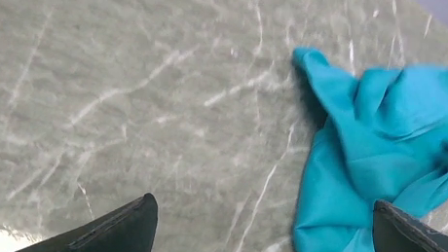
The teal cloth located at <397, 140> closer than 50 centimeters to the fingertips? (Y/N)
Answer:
Y.
